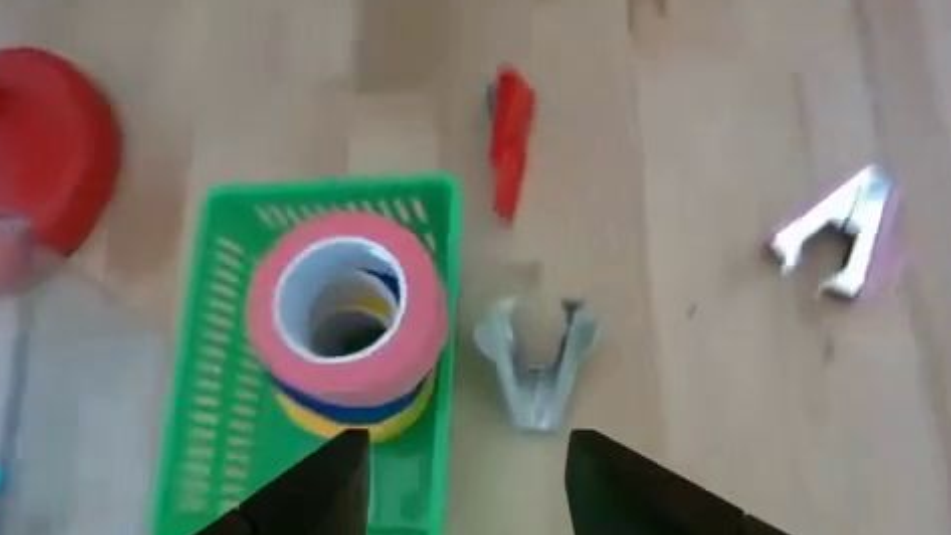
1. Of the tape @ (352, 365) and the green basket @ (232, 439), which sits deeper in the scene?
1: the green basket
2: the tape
1: the green basket
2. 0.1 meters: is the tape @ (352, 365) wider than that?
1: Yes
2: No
2: No
